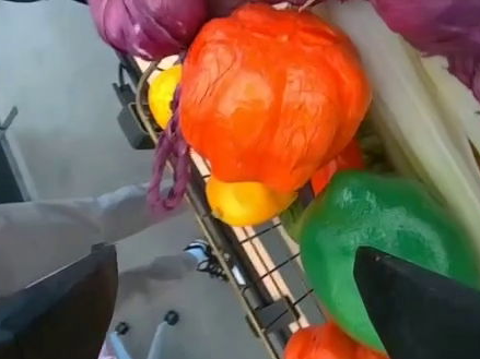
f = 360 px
Input: how far left right up down to get on the pale leek
Don't use digits.
Output: Right three inches, up two inches.
Input: How would the gripper need to translate, in its own coordinates, for its tips to touch the orange tomato? Don't use digits.
Output: Right zero inches, up two inches, forward one inch.
Input: What distance along the pointing axis separates the jaws from the lemon? Don't use digits.
Output: Four inches.
Input: Is 4 inches more than the distance from the fingertips to the green pepper?
Output: Yes.
Input: left or right of the jaws: the lemon
Output: Right.
